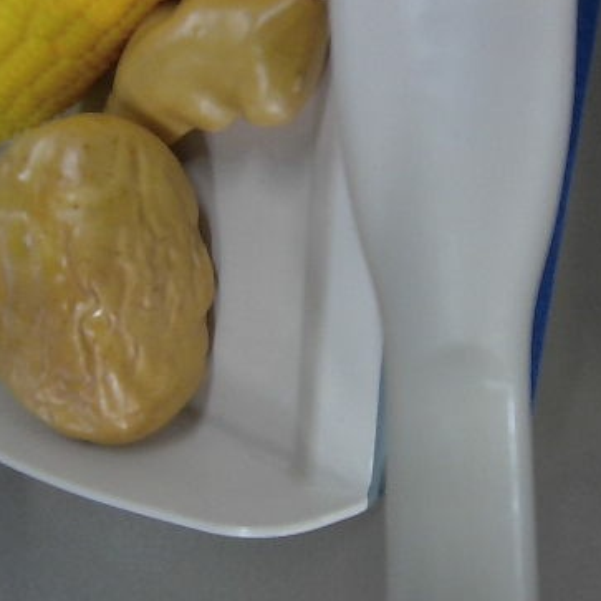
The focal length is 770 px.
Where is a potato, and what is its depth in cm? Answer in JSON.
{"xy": [91, 269], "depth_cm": 20.0}
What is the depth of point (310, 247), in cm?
21.8
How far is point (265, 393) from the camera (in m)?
0.236
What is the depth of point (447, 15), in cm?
10.6
